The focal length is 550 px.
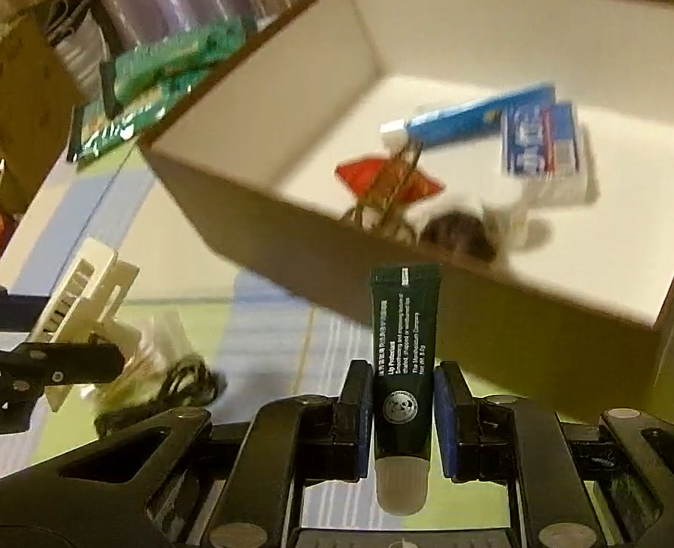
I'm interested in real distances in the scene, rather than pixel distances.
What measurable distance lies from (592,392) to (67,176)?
2.030 ft

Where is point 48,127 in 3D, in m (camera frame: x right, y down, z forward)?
(-0.745, -0.356, 1.267)

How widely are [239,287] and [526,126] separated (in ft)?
0.779

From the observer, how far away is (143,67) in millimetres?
631

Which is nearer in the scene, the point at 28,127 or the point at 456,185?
the point at 456,185

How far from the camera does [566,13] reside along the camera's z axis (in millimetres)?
339

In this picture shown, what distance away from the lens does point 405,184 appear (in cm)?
38.1

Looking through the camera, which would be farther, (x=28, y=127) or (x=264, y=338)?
(x=28, y=127)

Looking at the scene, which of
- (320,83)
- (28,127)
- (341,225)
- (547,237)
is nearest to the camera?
(341,225)

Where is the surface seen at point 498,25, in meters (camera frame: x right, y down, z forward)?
(0.120, -0.189, 0.386)

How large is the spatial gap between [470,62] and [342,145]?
0.129 metres

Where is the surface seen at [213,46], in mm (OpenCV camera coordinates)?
(-152, -267, 620)

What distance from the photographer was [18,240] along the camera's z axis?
22.87 inches

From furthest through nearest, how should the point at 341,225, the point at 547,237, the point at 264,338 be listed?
1. the point at 264,338
2. the point at 547,237
3. the point at 341,225

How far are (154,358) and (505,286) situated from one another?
0.879ft

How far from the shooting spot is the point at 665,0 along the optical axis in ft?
0.918

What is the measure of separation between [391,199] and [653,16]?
0.216m

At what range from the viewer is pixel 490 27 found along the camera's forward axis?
393 millimetres

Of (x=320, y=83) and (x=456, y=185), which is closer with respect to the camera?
(x=456, y=185)

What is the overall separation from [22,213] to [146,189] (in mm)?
867

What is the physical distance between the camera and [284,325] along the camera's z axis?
1.246 ft

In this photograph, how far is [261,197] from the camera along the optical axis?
0.917ft

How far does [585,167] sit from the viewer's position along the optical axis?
1.078ft
